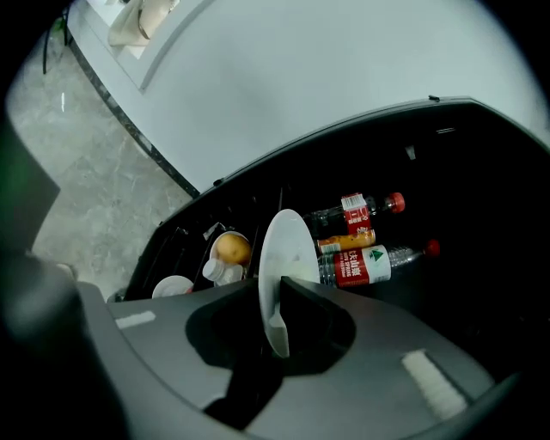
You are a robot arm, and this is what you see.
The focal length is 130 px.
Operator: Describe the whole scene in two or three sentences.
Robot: A grey and black gripper reaches over a dark container, with a white, rounded object between its jaws. Inside the container are clear plastic bottles with red caps, an orange cylindrical item, a white bottle and a round yellowish-orange item. Beyond it are a pale surface and a grey tiled floor.
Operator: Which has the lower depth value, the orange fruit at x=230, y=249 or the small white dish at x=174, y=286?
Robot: The orange fruit is closer to the camera.
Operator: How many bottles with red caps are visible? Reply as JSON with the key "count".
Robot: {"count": 2}
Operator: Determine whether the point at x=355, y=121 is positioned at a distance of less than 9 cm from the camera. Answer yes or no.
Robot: no
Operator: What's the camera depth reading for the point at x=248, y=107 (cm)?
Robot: I'd estimate 34.7 cm.
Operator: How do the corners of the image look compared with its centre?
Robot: The corners are dark or black, while the centre is brighter.
